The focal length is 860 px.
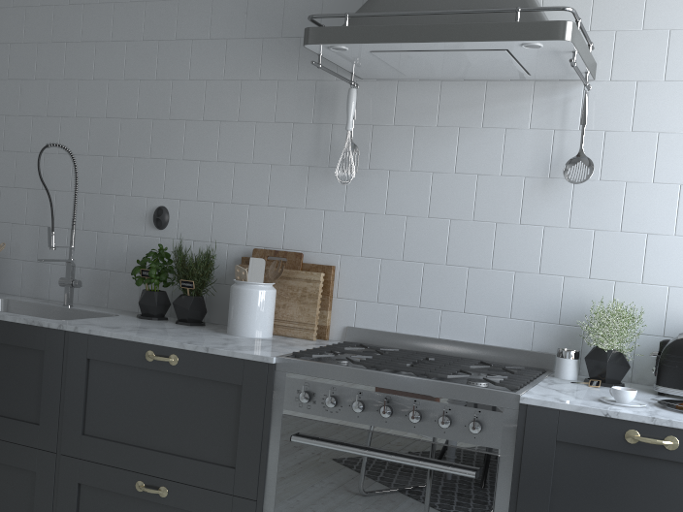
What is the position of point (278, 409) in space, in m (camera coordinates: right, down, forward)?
(-0.20, 0.49, 2.74)

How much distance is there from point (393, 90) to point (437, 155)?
30cm

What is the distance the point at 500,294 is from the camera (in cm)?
309

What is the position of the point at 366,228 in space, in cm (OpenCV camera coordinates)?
(9, -10, 329)

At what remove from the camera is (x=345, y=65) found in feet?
10.0

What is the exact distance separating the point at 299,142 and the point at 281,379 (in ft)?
3.51

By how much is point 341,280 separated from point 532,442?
113cm

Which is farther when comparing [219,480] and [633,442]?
[219,480]

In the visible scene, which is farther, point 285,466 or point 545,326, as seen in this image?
point 545,326

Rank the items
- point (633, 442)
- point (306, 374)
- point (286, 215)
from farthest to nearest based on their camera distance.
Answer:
point (286, 215) → point (306, 374) → point (633, 442)

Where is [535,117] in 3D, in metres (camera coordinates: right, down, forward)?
(0.67, -0.48, 3.05)

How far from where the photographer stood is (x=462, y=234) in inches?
124

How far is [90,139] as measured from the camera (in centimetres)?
379

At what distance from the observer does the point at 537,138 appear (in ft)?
10.0

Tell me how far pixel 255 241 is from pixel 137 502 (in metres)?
1.12

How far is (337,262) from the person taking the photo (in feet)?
10.9

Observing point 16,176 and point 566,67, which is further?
point 16,176

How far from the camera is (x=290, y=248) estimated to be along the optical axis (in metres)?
3.41

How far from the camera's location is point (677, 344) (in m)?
2.68

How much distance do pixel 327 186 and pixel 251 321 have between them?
0.61 meters

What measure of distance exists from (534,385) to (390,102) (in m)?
1.21

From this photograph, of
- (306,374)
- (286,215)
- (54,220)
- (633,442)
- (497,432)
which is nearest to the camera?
(633,442)

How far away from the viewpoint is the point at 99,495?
3.01 m
